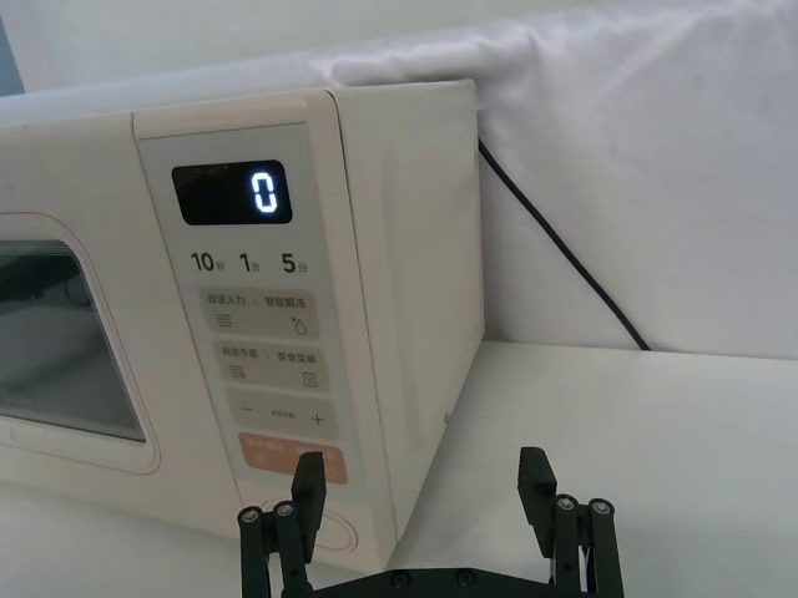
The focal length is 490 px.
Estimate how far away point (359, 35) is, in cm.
53.4
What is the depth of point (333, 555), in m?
0.263
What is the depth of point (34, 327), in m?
0.280
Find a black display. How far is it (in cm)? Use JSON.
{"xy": [240, 192], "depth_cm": 18.9}
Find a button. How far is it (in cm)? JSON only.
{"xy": [267, 454], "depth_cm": 24.6}
